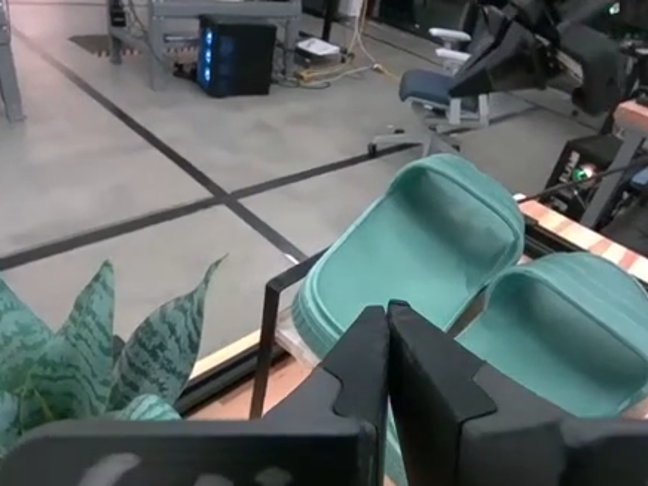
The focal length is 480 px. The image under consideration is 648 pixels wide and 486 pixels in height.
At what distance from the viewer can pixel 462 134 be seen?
3528 millimetres

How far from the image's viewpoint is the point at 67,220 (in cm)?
196.8

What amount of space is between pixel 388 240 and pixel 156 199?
2.07m

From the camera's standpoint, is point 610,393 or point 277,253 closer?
point 610,393

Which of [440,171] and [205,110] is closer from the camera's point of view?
[440,171]

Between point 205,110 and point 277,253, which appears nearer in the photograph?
point 277,253

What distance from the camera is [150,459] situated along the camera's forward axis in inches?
1.45

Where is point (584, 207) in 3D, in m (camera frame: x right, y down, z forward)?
(1.267, -0.174, 2.287)

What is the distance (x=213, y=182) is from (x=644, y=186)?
7.390 ft

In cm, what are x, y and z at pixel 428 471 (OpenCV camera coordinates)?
(1.6, 3.5, 7.3)

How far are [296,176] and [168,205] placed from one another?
0.73 m

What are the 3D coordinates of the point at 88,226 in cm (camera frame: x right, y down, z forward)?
(-95.0, -6.6, 196.6)

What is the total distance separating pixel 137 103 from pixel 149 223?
1364mm

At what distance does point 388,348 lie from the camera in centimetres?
8.4

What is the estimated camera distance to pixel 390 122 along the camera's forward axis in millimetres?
3551

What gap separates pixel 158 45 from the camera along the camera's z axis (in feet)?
10.40

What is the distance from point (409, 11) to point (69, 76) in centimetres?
342.7

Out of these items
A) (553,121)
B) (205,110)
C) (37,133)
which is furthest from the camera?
(553,121)

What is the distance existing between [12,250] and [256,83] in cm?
217.4

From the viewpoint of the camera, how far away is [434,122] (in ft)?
9.23

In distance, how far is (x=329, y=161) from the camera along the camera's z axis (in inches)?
112.78

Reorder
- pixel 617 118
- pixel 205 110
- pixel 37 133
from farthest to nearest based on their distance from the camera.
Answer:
pixel 205 110
pixel 37 133
pixel 617 118

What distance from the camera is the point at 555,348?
28.6cm
